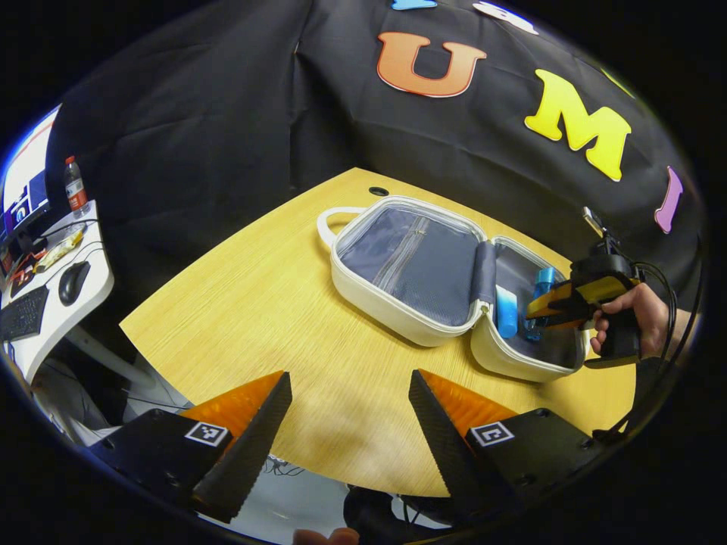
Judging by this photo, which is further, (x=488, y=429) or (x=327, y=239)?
(x=327, y=239)

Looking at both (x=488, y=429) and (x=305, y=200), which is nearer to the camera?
(x=488, y=429)

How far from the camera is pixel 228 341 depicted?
0.748ft

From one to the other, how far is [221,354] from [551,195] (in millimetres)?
811

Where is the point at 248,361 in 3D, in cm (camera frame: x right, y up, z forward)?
(-12.2, -10.7, 21.8)

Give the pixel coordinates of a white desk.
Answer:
(92, 295)

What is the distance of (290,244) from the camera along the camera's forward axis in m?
0.360

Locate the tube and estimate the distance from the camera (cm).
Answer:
(506, 312), 31.5 cm

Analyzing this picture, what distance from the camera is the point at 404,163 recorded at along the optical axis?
0.620 metres

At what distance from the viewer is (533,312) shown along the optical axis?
0.294 meters

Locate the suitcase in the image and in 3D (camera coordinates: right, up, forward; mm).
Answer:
(403,310), at (42, -45, 246)

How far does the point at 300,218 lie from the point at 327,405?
347 millimetres

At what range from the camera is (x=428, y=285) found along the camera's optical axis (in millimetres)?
297

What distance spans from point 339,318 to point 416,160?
0.556 metres

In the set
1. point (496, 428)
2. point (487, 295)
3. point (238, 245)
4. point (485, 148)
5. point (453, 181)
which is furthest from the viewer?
point (453, 181)

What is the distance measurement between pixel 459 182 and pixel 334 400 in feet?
2.141

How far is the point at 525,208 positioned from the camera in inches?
21.72

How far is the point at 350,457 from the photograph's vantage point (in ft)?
0.546

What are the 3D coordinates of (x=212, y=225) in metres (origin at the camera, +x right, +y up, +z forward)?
(-0.456, 0.162, 0.614)

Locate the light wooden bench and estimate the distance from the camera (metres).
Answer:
(267, 303), 0.277 metres

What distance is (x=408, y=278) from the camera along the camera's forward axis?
301 mm
